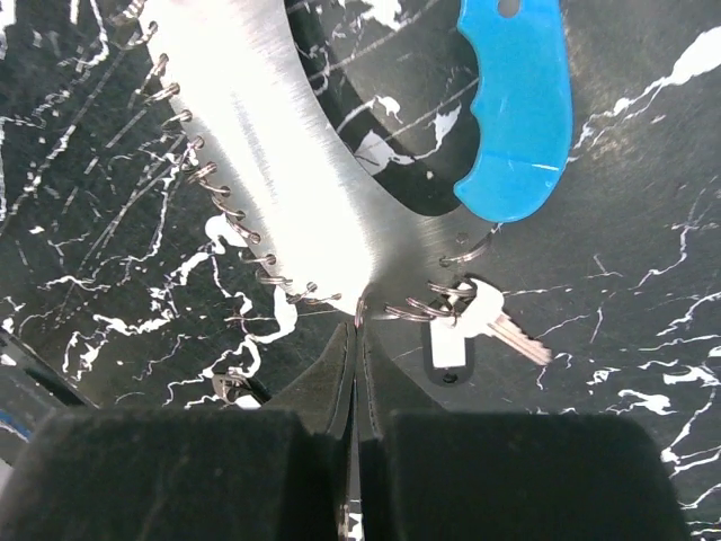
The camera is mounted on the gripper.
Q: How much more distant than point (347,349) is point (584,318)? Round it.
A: 6 centimeters.
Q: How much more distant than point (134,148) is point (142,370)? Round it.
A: 7 centimeters.
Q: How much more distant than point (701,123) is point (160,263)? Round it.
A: 8 centimeters.
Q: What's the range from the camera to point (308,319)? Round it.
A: 21 centimeters.
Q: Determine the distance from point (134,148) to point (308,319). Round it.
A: 11 centimeters.
